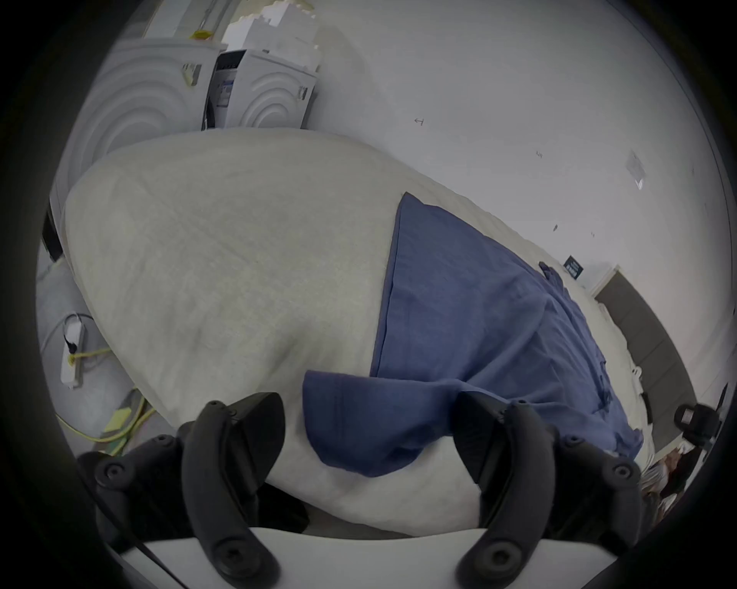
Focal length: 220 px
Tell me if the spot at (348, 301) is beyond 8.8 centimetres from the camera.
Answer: yes
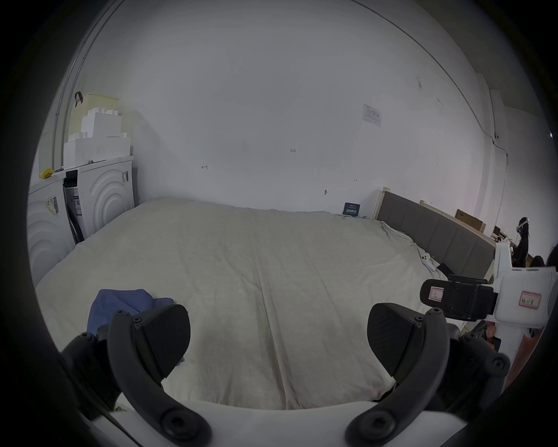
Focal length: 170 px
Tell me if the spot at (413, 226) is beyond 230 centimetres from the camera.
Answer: no
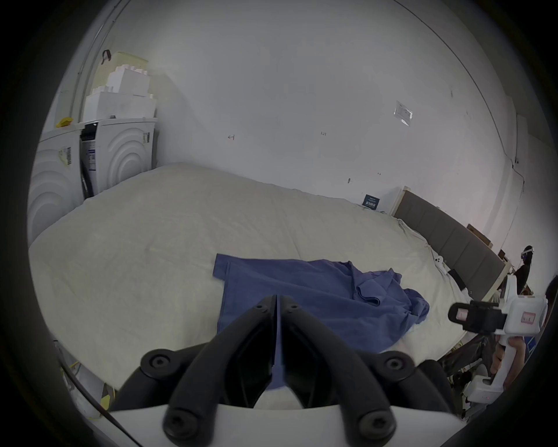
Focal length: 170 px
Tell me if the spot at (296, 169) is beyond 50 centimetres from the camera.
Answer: yes
